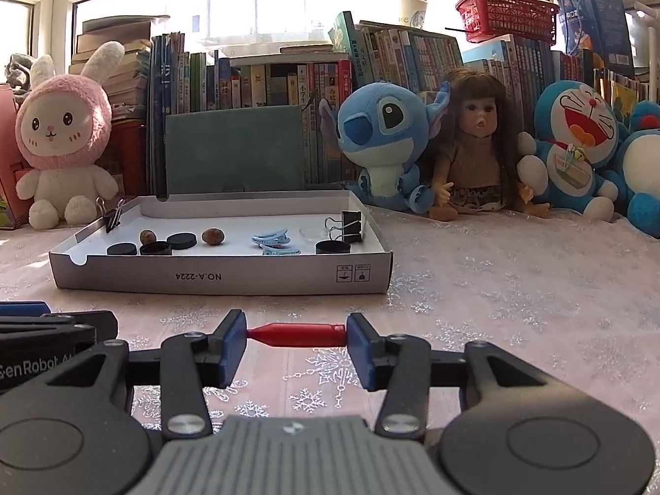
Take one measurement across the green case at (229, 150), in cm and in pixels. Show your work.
Actual size ≈ 21.6 cm
Edge pixels: (165, 153), (303, 147)
Size in pixels = √((303 - 165)² + (153 - 147)²) = 138 px
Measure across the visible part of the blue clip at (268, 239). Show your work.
Actual size ≈ 3.5 cm
Edge pixels: (254, 242), (287, 236)
Size in pixels = √((287 - 254)² + (242 - 236)²) = 34 px
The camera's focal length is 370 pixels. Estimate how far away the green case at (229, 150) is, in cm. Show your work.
Depth = focal length × actual size / size in pixels = 370 × 21.6 / 138 = 57.9 cm
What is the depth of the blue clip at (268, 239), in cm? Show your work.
Depth = focal length × actual size / size in pixels = 370 × 3.5 / 34 = 38.1 cm
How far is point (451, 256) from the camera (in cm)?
35.7
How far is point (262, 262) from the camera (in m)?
0.279
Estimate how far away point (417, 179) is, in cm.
49.5
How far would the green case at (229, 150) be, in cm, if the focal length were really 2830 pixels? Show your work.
Depth = focal length × actual size / size in pixels = 2830 × 21.6 / 138 = 443.0 cm
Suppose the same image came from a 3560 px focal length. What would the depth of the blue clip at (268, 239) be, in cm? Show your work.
Depth = focal length × actual size / size in pixels = 3560 × 3.5 / 34 = 366.5 cm
